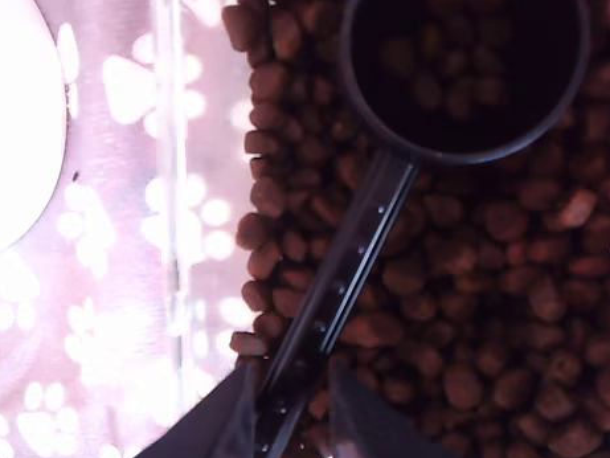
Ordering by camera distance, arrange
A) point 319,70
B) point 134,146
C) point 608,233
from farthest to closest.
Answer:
point 134,146
point 319,70
point 608,233

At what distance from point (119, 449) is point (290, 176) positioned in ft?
0.452

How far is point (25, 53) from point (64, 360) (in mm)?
112

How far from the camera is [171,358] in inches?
8.25

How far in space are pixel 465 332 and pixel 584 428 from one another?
31mm

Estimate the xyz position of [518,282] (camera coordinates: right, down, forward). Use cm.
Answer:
(4.7, 1.2, 13.3)

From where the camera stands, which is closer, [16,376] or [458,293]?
[458,293]

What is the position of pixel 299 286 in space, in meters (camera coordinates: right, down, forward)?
(-0.001, 0.015, 0.152)

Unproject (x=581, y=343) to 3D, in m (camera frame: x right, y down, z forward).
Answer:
(0.057, 0.024, 0.126)

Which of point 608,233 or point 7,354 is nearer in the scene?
point 608,233

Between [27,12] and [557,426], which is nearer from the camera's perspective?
[557,426]

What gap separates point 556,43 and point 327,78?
0.170ft

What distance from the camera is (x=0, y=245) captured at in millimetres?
226

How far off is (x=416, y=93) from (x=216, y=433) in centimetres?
8.1

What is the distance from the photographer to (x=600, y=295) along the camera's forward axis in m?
0.127

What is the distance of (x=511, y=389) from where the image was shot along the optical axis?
0.430 feet

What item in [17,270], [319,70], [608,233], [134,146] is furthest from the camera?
[17,270]

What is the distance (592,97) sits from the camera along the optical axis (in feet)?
0.409

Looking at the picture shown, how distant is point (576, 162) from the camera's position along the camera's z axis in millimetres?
126

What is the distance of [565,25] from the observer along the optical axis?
0.347ft

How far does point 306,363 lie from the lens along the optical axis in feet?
0.404

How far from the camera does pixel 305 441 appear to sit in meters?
0.150

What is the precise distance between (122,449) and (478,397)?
5.78 inches
